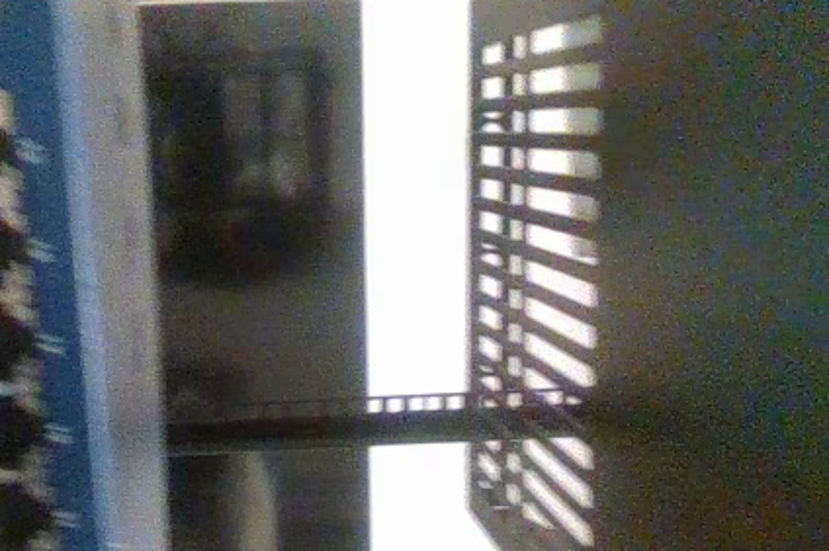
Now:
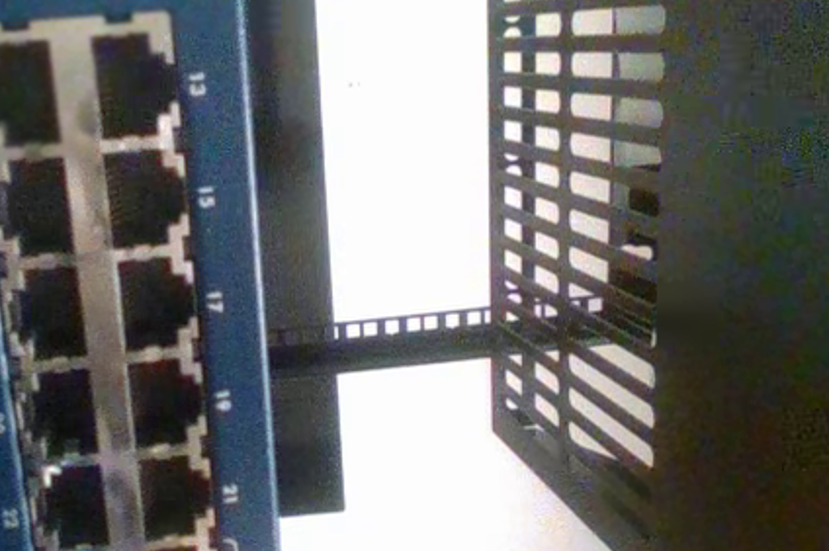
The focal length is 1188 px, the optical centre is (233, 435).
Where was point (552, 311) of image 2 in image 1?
[518, 398]
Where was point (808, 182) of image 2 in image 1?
[707, 274]
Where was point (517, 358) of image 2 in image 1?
[493, 444]
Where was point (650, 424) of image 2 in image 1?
[589, 506]
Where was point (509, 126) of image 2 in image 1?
[488, 217]
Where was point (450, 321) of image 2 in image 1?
[451, 403]
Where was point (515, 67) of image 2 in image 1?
[493, 160]
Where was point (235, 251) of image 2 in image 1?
[67, 298]
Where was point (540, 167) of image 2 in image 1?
[511, 255]
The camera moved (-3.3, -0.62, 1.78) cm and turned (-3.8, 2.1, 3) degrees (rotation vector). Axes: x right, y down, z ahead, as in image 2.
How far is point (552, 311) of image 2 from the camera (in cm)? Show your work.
Match in image 1: (518, 398)
Lens distortion: small
With the camera's turn undone = (518, 398) rotated by (3.8, -2.1, -3) degrees = (469, 306)
Disparity in x = 469 − 552 = -83 px
Pixels from centre = 469 − 233 = 236 px
Depth = (focal length × move right − pixels from centre × move ahead) ÷ disparity = (1188 × (-3.3) − 236 × 1.78) ÷ (-83) = (-3920.4 − 420.08) ÷ (-83) = -4340.48 ÷ (-83) = 52.3 cm
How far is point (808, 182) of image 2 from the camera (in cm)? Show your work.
Match in image 1: (707, 274)
Lens distortion: small
With the camera's turn undone = (707, 274) rotated by (3.8, -2.1, -3) degrees = (651, 172)
Disparity in x = 651 − 808 = -157 px
Pixels from centre = 651 − 233 = 418 px
Depth = (focal length × move right − pixels from centre × move ahead) ÷ disparity = (1188 × (-3.3) − 418 × 1.78) ÷ (-157) = (-3920.4 − 744.04) ÷ (-157) = -4664.44 ÷ (-157) = 29.7 cm
